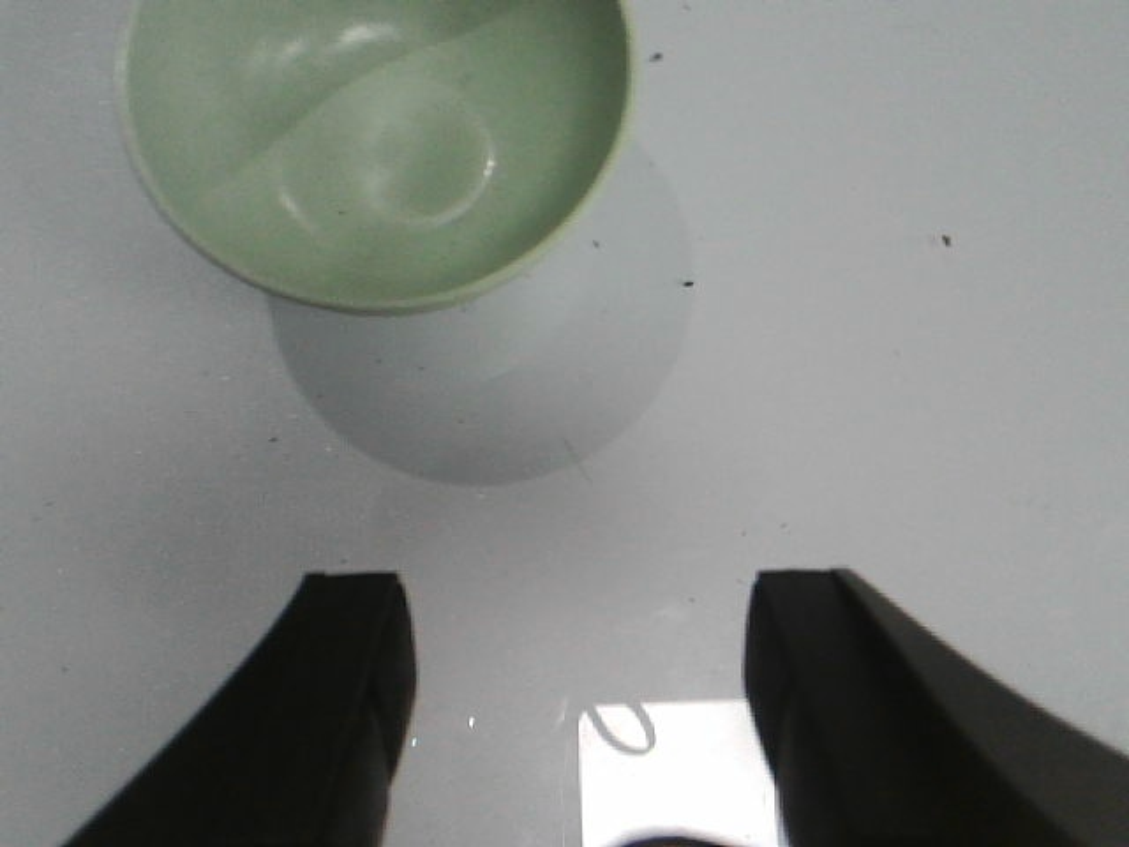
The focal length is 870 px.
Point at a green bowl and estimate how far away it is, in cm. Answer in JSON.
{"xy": [362, 154], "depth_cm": 29.1}
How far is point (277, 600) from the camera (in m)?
0.261
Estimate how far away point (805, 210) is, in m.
0.297
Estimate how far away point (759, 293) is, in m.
0.290
